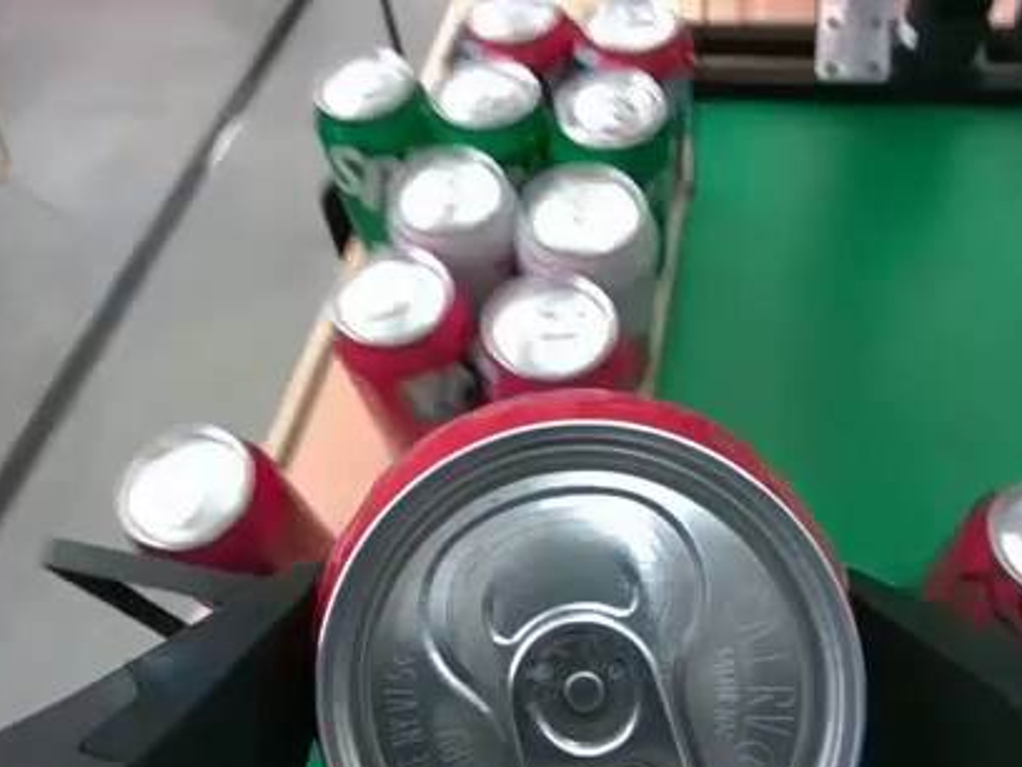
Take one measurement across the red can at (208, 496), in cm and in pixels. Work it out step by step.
True size ≈ 8.2 cm
Edge pixels: (124, 476), (319, 522)
Apparent size = sqrt((319 - 124)^2 + (522 - 476)^2) = 200 px
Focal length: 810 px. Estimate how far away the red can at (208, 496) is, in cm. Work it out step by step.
Depth = focal length * true size / apparent size = 810 * 8.2 / 200 = 33.2 cm
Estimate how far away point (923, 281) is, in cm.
51.8
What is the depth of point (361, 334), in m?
0.35
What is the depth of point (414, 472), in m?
0.08
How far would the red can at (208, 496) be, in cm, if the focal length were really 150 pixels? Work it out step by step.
Depth = focal length * true size / apparent size = 150 * 8.2 / 200 = 6.2 cm
